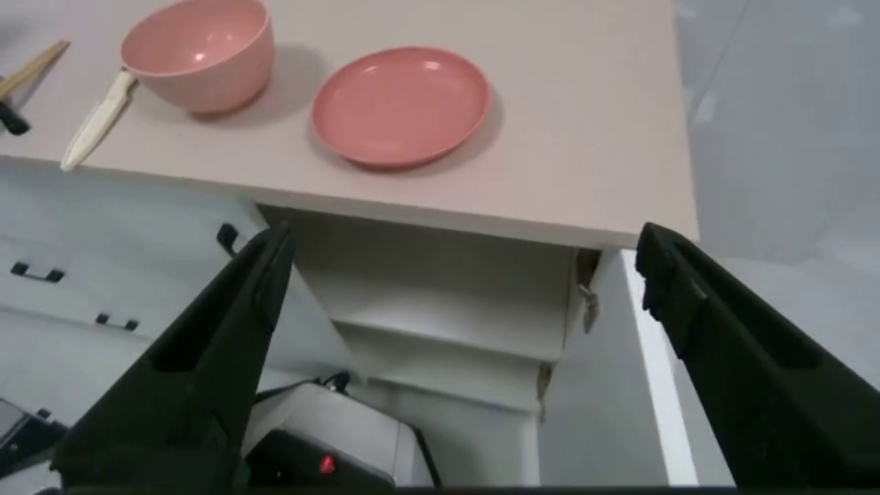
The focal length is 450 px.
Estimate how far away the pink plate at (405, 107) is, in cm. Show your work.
Actual size ~ 16.6 cm
Edges: (314, 107), (487, 107)
Size in pixels = 487 - 314 = 173 px
Distance from the camera = focal length * actual size / size in pixels = 450 * 16.6 / 173 = 43.2 cm
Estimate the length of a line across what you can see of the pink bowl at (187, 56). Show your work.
Actual size ~ 14.3 cm
Edges: (123, 56), (272, 56)
Size in pixels = 272 - 123 = 149 px
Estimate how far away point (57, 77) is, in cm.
54.2
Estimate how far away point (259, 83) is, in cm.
45.1
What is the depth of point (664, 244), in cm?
11.4
